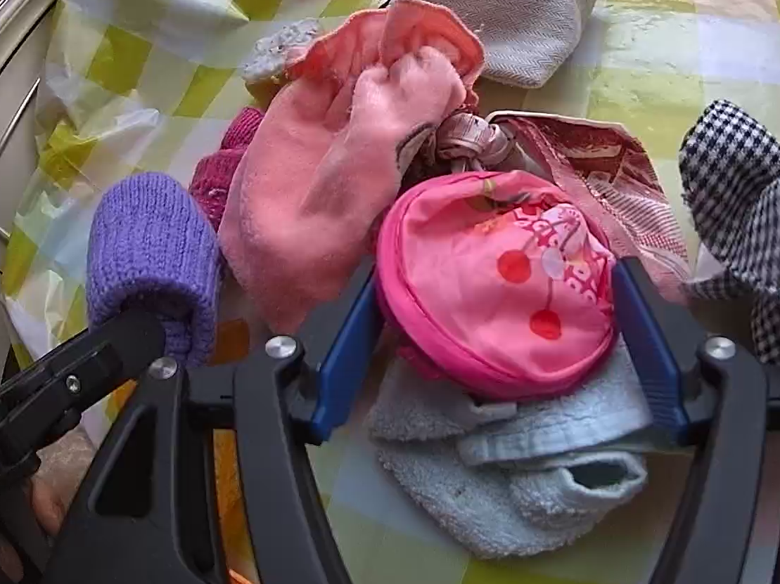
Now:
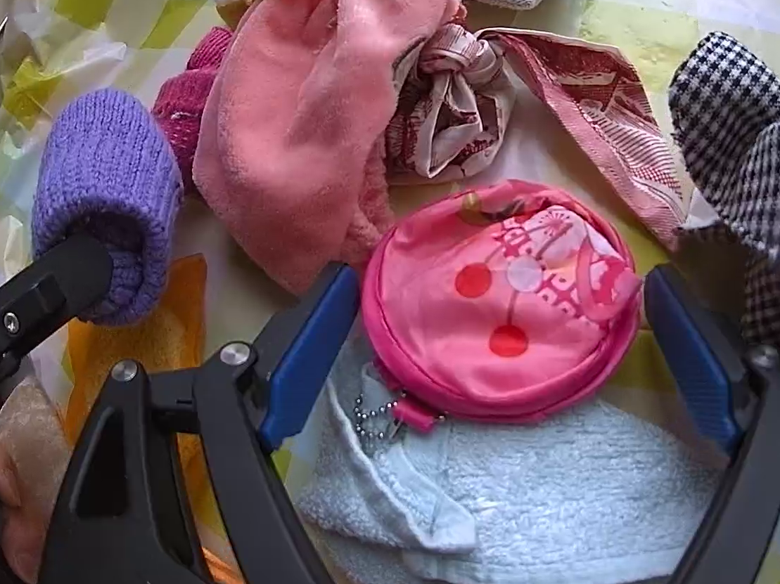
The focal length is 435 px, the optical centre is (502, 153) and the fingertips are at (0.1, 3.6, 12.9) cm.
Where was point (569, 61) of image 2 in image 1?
[577, 136]
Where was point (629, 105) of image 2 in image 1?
[635, 174]
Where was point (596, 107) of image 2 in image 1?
[604, 179]
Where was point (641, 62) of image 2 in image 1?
[648, 129]
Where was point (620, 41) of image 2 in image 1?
[628, 110]
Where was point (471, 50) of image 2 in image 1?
[483, 138]
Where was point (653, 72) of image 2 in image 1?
[661, 136]
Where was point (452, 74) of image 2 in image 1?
[468, 159]
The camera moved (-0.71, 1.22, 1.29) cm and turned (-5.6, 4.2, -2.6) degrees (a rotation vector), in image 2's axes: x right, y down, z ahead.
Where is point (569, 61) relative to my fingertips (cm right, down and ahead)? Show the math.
Same point in image 1: (577, 136)
Lens distortion: small
With the camera's turn undone = (577, 136) rotated by (5.6, -4.2, 2.6) degrees = (547, 96)
Disparity in y = 96 - 61 = 35 px
Pixels from centre = 96 - 153 = -57 px
Depth = (focal length · move down - pixels from centre · move ahead) / disparity = (435 · 1.22 - (-57) · 1.29) / 35 = (530.7 - (-73.53)) / 35 = 604.23 / 35 = 17.3 cm
Right of the camera = (x - centre x) · depth / focal length = (569 - 502) · 17.3 / 435 = 2.7 cm
Down from the camera = (y - centre y) · depth / focal length = (61 - 153) · 17.3 / 435 = -3.7 cm
From the fingertips = (right, down, depth) - fingertips = (2.7, -3.7, 17.3) - (0.1, 3.6, 12.9) = (2.6, -7.3, 4.4) cm
Is that point where the fingertips would close? no
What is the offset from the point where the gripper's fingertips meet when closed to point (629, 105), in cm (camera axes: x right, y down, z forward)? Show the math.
Same point in image 1: (635, 174)
Lens distortion: too large to triangulate
Depth by eye ≈ 15.9 cm
Right of the camera ≈ 4.8 cm
Down from the camera ≈ -1.8 cm
From the fingertips = (right, down, depth) - fingertips = (4.8, -1.8, 15.9) - (0.1, 3.6, 12.9) = (4.7, -5.4, 3.0) cm
Is that point where the fingertips would close? no
